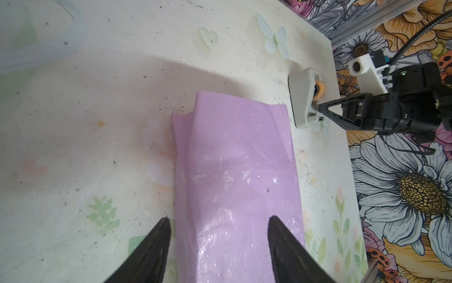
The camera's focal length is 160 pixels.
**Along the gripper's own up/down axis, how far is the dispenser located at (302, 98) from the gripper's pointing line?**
0.002m up

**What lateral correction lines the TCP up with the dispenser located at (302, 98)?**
0.183m to the right

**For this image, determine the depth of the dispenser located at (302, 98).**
Around 0.346m

